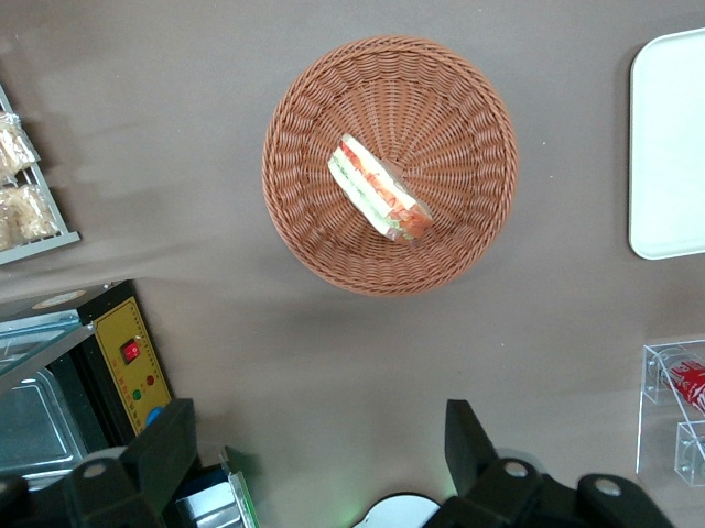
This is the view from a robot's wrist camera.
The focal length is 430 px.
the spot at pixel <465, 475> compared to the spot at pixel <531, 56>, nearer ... the spot at pixel <465, 475>
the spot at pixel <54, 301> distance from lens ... 0.545 metres
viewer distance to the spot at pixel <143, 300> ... 0.604 metres
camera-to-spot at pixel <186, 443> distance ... 0.142 metres
